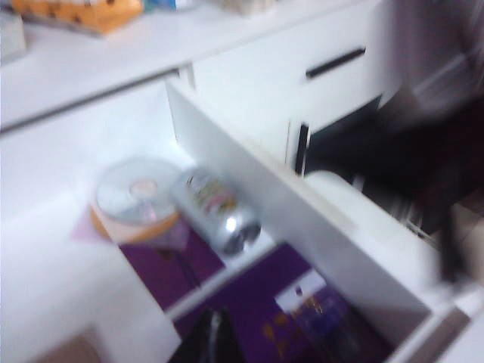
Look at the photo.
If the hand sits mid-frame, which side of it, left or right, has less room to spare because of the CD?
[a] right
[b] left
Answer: b
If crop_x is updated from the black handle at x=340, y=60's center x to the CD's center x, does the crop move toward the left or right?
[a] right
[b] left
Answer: b
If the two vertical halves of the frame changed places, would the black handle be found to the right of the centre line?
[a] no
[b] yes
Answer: a
